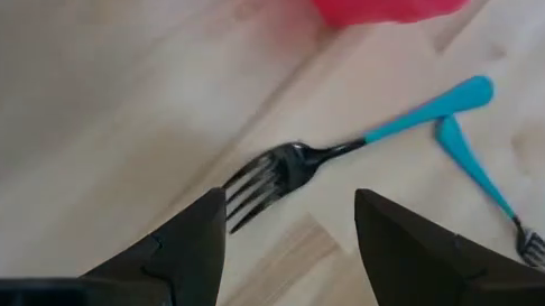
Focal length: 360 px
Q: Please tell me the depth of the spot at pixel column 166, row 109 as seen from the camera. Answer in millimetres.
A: 166 millimetres
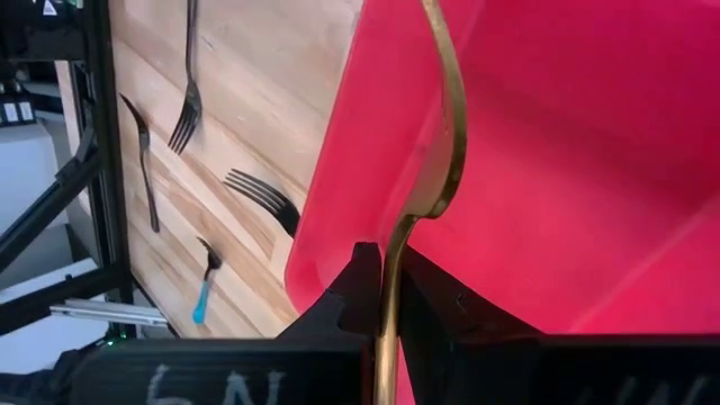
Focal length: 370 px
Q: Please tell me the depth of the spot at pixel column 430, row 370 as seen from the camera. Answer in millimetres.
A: 74 millimetres
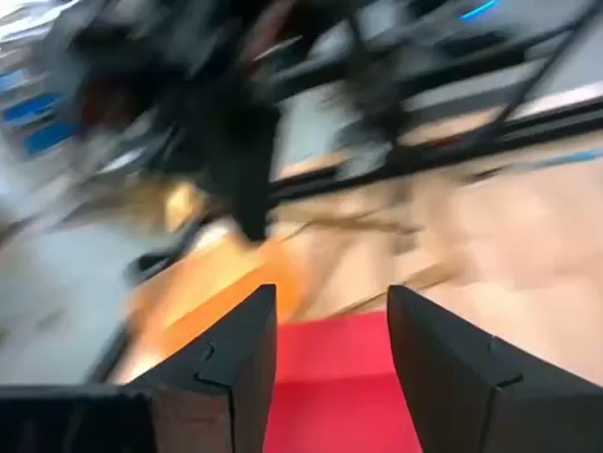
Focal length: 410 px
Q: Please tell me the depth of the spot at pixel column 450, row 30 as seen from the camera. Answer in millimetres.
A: 997 millimetres
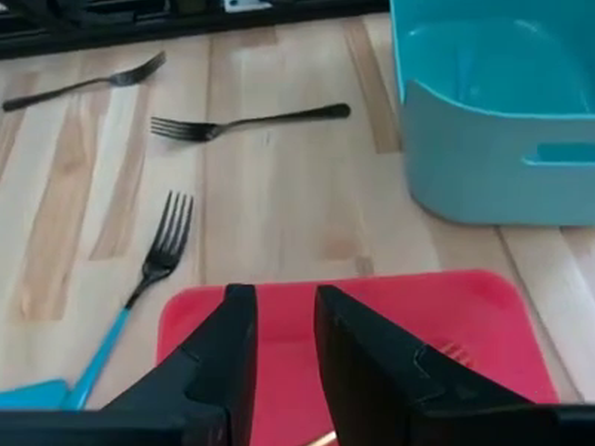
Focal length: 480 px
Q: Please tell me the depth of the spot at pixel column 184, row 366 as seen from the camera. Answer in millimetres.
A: 67 millimetres
